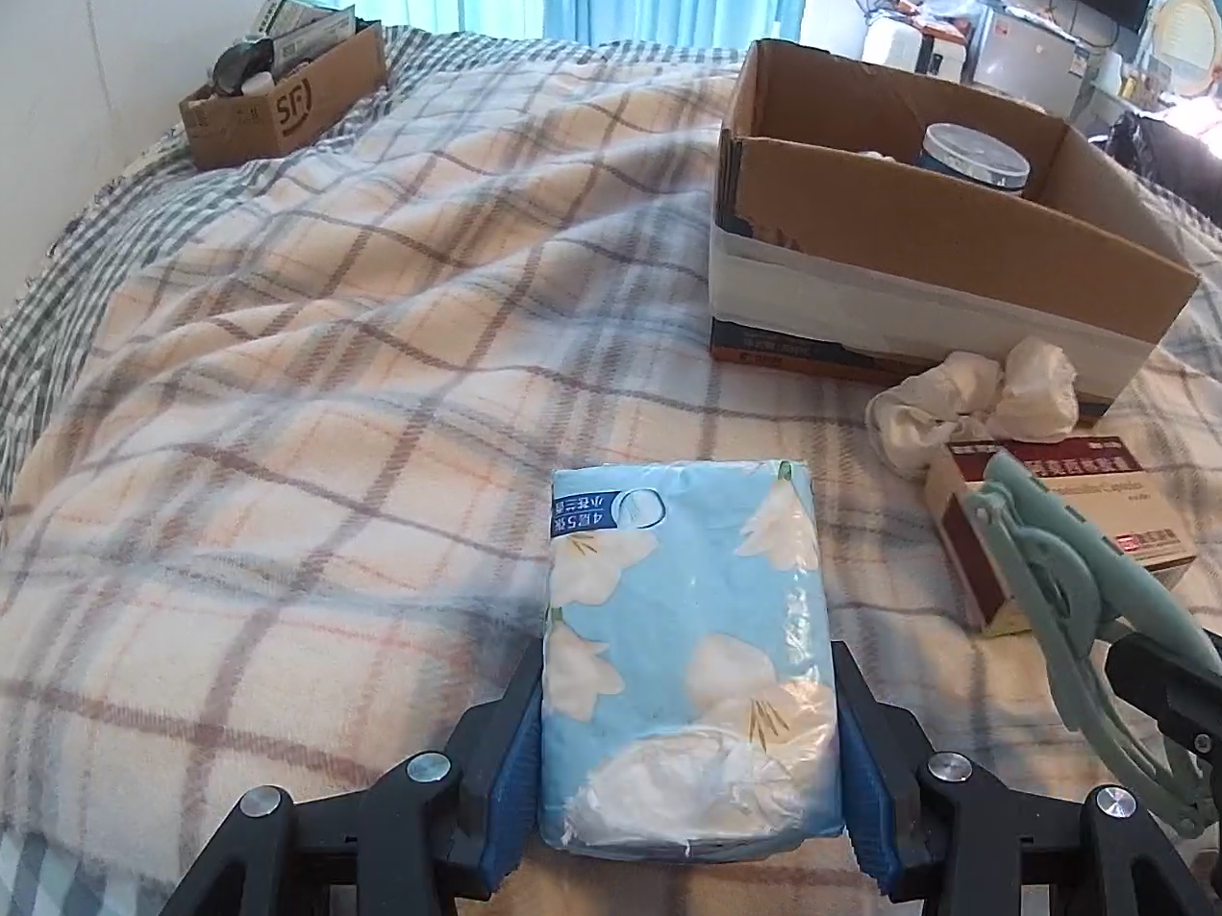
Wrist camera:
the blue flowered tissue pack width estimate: 5.0 cm
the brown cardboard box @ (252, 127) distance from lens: 36.6 cm
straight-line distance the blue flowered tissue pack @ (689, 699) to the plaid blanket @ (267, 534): 11.9 cm
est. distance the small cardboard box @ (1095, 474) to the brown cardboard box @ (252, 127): 70.9 cm
